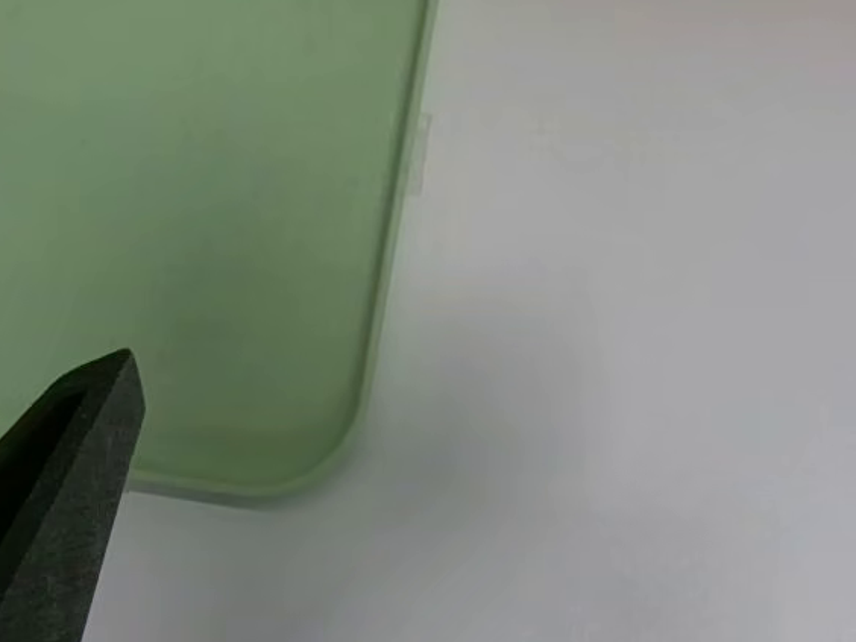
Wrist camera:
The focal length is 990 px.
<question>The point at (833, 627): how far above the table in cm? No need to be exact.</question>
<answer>0</answer>
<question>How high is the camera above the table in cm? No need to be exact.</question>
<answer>31</answer>
